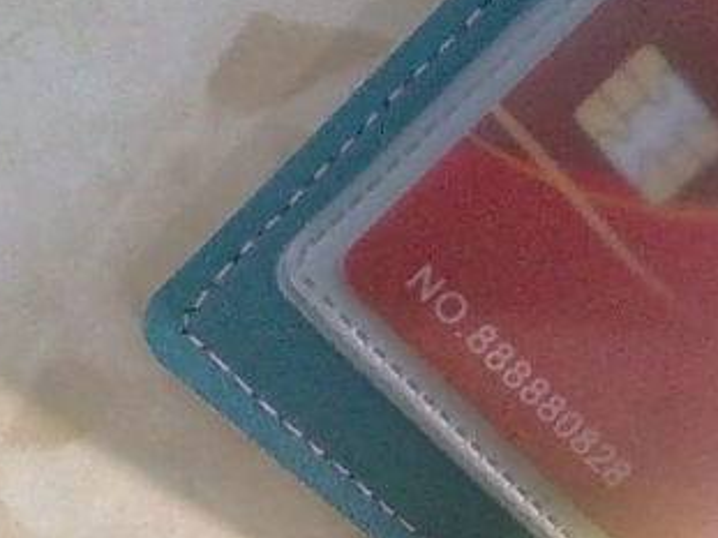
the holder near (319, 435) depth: 8.4 cm
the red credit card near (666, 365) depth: 8.0 cm
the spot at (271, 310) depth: 8.2 cm
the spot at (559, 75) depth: 7.5 cm
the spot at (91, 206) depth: 8.5 cm
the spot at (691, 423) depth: 8.1 cm
